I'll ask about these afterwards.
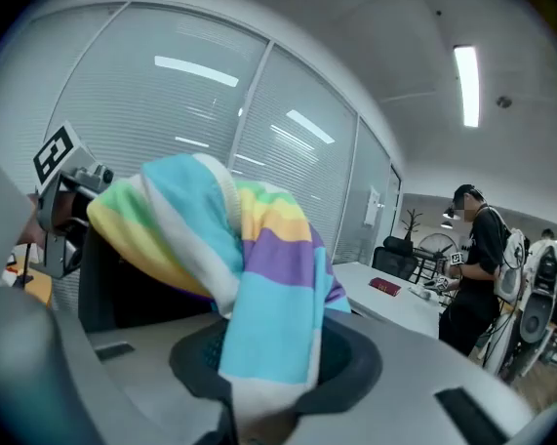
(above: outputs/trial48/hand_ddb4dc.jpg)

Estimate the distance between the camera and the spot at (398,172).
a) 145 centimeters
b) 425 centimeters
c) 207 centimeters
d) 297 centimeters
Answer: c
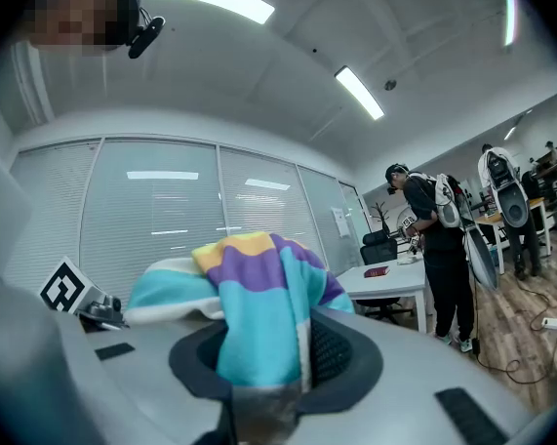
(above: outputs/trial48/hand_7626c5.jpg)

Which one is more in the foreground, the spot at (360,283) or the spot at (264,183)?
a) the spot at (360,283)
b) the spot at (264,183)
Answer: a
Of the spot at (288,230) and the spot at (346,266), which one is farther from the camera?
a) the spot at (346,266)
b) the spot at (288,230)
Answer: a
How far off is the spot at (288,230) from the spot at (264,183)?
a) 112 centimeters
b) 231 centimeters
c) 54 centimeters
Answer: c
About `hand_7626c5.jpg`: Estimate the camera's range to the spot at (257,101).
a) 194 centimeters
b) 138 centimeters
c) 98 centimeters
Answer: a
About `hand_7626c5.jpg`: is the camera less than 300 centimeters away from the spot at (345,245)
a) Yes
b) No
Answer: a
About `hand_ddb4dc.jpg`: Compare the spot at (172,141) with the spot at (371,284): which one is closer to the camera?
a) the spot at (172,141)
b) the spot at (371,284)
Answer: a
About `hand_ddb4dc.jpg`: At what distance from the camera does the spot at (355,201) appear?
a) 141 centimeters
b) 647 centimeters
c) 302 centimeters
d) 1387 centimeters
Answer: a
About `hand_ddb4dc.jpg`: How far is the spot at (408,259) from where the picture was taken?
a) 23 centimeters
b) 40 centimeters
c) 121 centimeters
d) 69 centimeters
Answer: c
